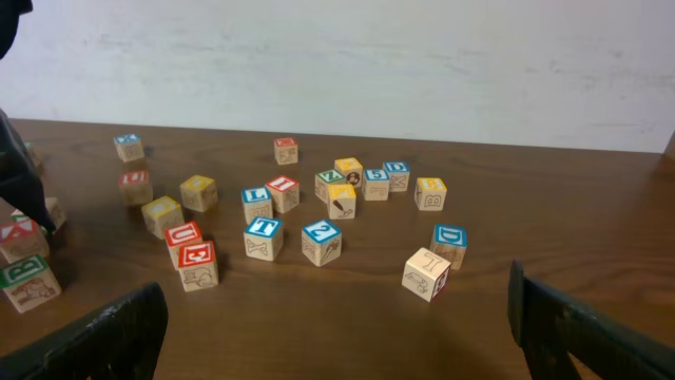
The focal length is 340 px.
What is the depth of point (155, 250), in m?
0.35
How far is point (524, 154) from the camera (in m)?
0.58
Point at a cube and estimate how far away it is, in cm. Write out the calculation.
Pixel: (264, 233)
Opposite edges: (260, 259), (266, 217)
Apparent span = sqrt((266 - 260)^2 + (259 - 217)^2) = 42 px
Actual span: about 4.2 cm
Depth = focal length * actual span / apparent span = 340 * 4.2 / 42 = 34.0 cm
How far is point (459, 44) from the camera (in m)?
0.54
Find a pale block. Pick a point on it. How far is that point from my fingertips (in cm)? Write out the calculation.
Where the fingertips would meet: at (333, 314), depth: about 9.5 cm
Pale block: at (429, 189), depth: about 41.6 cm
Ahead = object depth - fingertip depth = 41.6 - 9.5 = 32.1 cm
Right of the fingertips: about 11.6 cm
Down from the fingertips: about -3.4 cm
Distance = sqrt(ahead^2 + right^2 + down^2) = sqrt(32.1^2 + 11.6^2 + (-3.4)^2) = 34.3 cm
